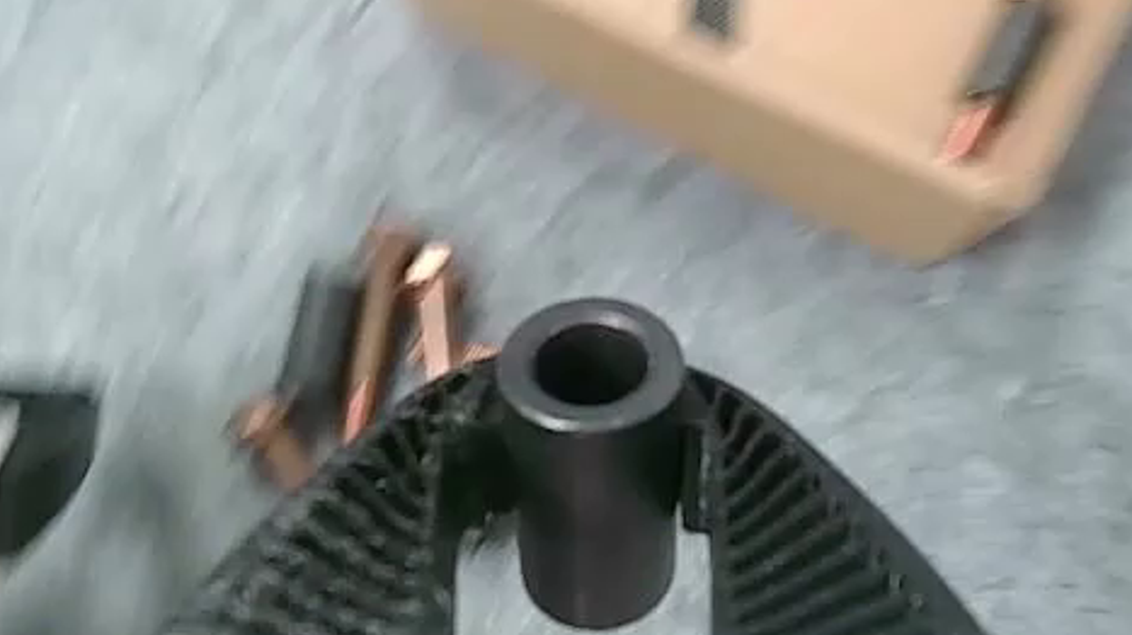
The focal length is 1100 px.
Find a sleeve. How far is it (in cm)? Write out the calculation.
Pixel: (597, 512)
Edge pixels: (504, 468), (686, 459)
Apparent size = sqrt((686 - 504)^2 + (468 - 459)^2) = 182 px
Real size ≈ 2.0 cm
Distance from the camera = focal length * real size / apparent size = 1100 * 2.0 / 182 = 12.1 cm
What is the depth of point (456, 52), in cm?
33.8
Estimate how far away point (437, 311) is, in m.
0.30
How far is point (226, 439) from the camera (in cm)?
30.9
